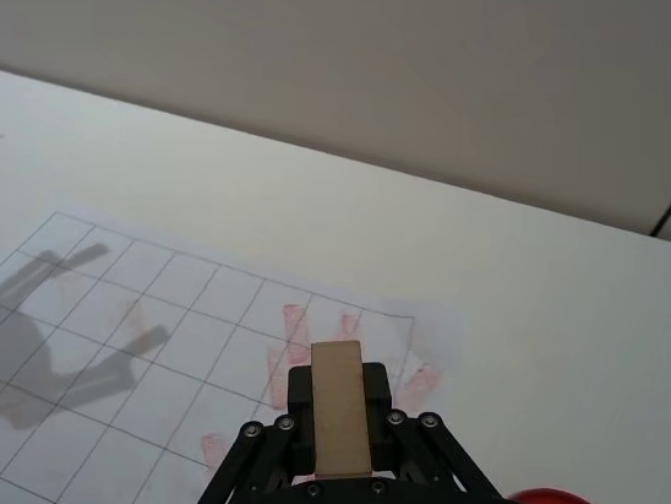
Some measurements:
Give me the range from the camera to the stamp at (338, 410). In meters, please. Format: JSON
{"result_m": 0.155}
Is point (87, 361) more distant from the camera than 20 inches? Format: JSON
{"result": false}
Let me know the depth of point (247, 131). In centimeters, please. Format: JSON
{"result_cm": 41.4}
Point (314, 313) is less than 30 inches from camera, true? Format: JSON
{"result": true}
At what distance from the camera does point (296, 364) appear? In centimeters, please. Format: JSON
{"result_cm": 27.2}
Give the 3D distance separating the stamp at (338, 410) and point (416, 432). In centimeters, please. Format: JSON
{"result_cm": 2.6}
